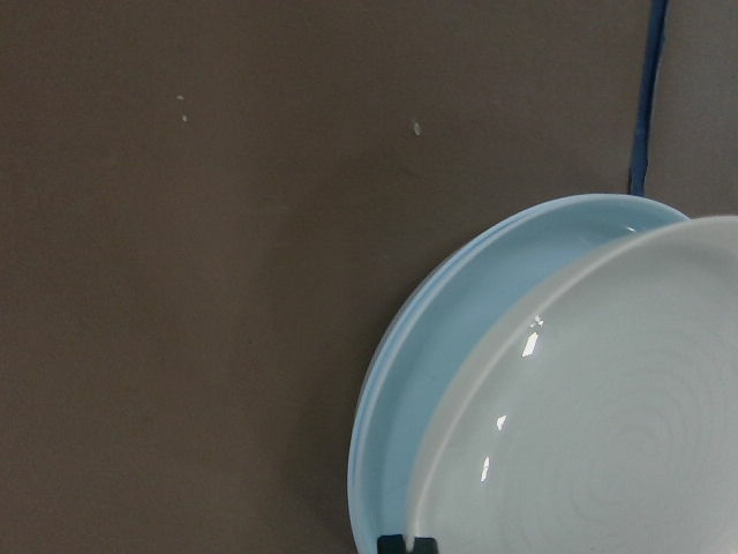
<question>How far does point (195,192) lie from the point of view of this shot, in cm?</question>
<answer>~16.5 centimetres.</answer>
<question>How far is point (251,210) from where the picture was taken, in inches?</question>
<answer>~6.8 inches.</answer>
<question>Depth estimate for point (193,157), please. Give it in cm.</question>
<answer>~16.2 centimetres.</answer>
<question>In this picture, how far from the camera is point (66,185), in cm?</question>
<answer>~15.2 centimetres.</answer>
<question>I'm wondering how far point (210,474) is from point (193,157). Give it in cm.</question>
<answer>~10.4 centimetres.</answer>
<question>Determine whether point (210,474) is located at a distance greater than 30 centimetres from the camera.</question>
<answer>No.</answer>
